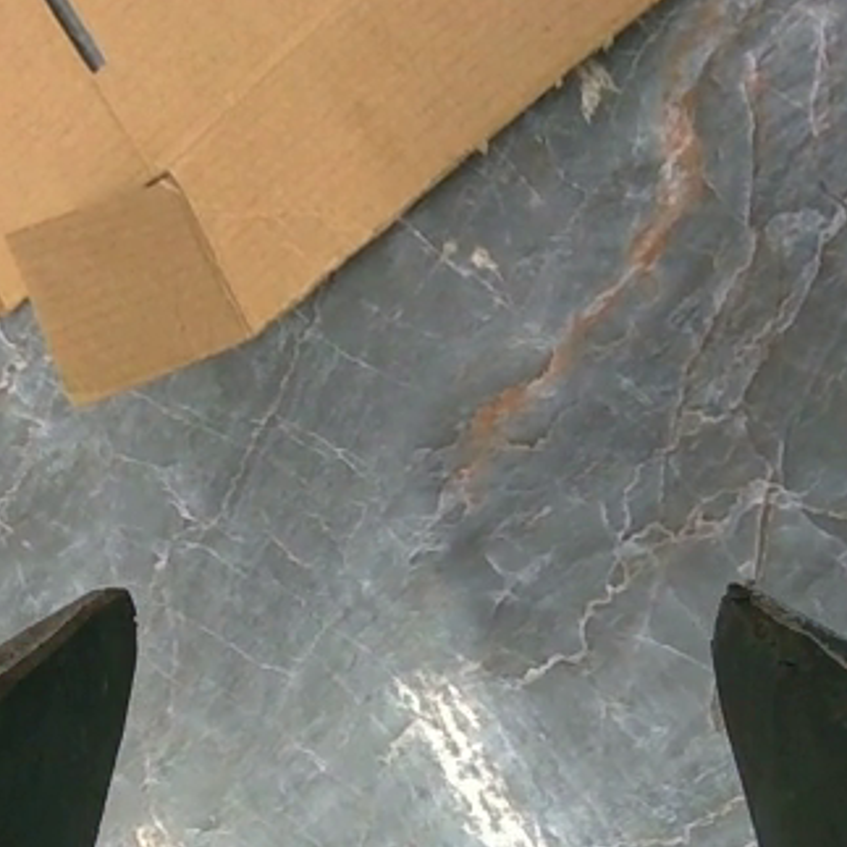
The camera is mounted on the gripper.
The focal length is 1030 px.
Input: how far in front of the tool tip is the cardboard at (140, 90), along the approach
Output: Roughly 131 mm ahead of the tips.
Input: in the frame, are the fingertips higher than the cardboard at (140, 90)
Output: No.
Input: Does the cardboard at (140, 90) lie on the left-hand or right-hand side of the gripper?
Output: For the cardboard at (140, 90), it's left.
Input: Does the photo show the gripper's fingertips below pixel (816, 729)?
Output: No.
